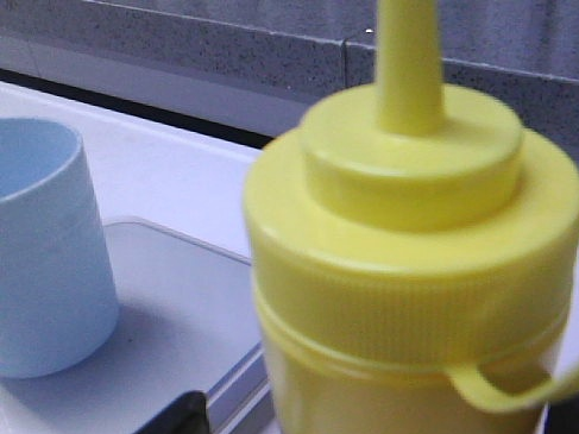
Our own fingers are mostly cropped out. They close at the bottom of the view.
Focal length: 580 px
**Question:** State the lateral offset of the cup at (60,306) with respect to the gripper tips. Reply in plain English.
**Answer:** I'd say 121 mm to the left.

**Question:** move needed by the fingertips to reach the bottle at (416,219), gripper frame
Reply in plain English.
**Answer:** Travel 3 mm to the right, 47 mm up and 12 mm back.

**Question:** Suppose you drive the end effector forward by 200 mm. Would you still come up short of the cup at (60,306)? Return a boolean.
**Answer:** False

